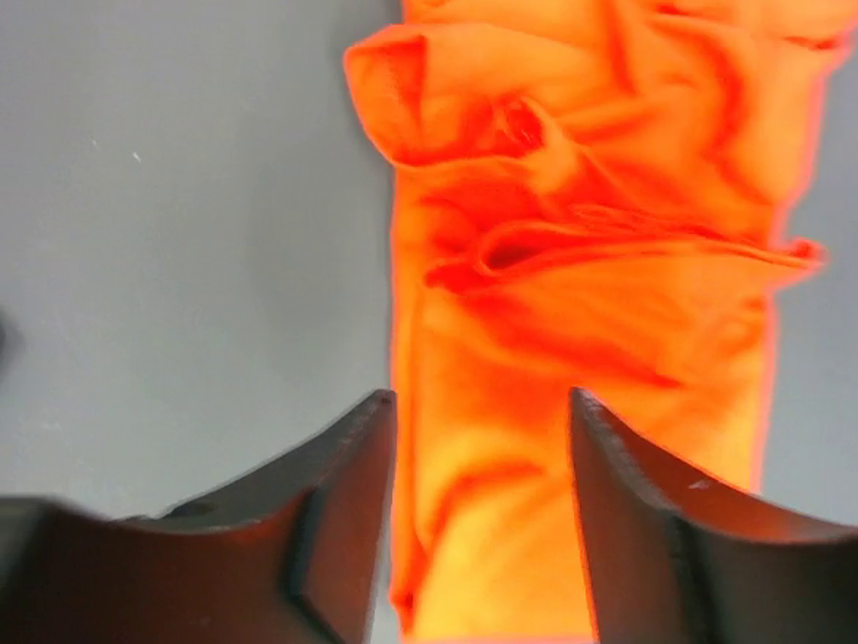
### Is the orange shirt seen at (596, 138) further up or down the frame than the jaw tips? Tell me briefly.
The orange shirt seen at (596, 138) is further up in the frame.

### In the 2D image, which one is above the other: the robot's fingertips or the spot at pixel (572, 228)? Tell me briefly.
The spot at pixel (572, 228) appears above the robot's fingertips in the 2D image.

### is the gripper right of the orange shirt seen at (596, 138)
no

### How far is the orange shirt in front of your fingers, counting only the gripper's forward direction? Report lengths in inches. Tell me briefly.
Looks like 5.1 inches.

